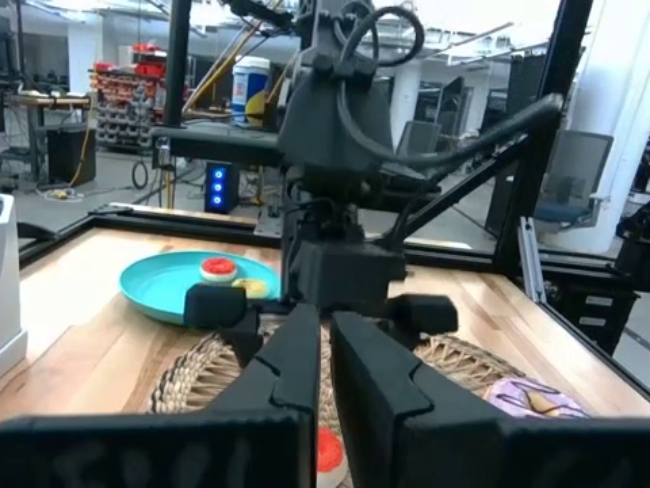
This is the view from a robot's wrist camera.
### In the left-right direction, how far is the teal plate at 157,288 from the fingers? Measure in millimeters.
left 147

### How far must the end effector move forward until its tips are level with the teal plate at 157,288? Measure in millimeters. Leave out the unit.
313

